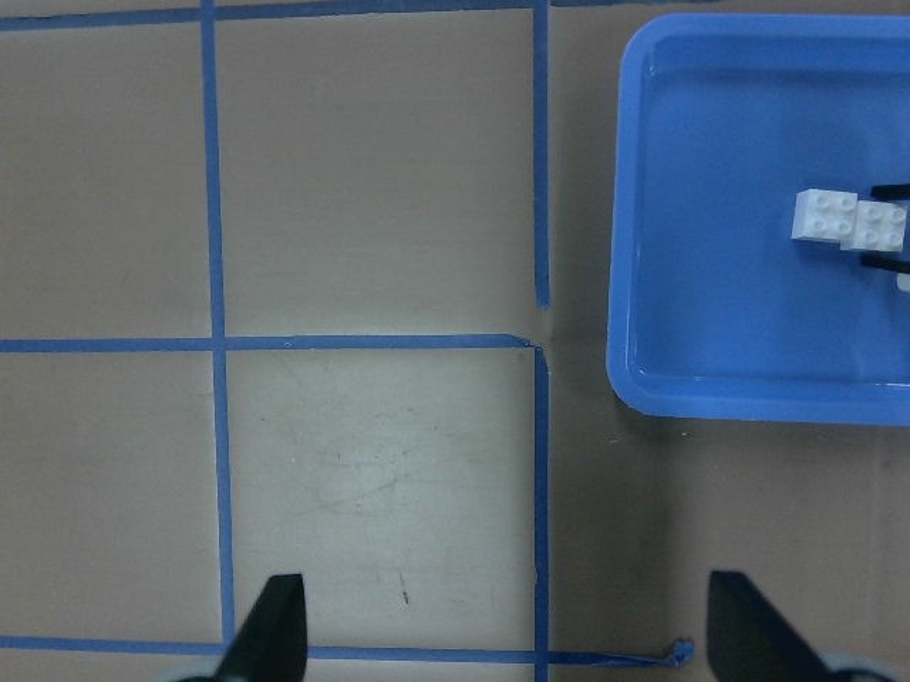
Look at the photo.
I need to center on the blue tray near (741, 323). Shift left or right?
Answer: right
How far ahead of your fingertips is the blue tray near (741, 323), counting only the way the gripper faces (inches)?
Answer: 12.5
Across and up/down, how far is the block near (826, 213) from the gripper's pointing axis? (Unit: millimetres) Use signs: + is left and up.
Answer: (-232, 112)
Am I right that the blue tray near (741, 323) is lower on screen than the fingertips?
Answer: no
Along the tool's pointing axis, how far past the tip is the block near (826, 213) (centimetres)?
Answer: 29.8
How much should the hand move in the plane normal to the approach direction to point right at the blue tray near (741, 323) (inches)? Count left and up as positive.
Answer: (-7.3, 1.4)
